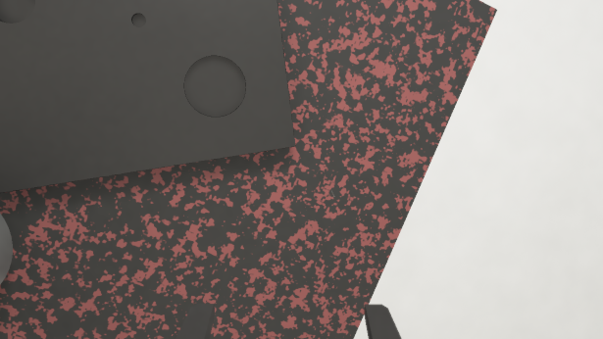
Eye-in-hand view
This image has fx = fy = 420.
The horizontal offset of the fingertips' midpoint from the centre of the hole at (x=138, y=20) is 12.0cm.
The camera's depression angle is 73 degrees.
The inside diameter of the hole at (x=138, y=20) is 0.9cm.
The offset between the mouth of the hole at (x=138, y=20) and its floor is 0.3cm.
